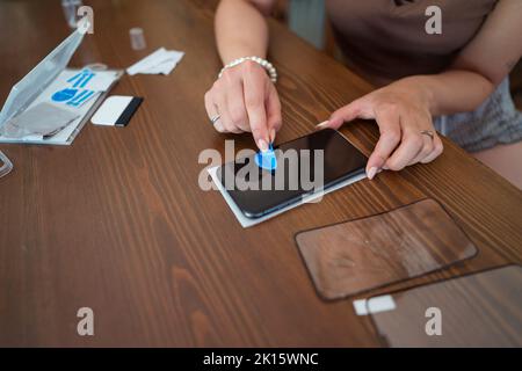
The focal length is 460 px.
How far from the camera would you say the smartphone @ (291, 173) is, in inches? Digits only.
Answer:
16.5
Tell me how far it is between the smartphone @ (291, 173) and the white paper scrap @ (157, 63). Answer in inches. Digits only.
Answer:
11.4
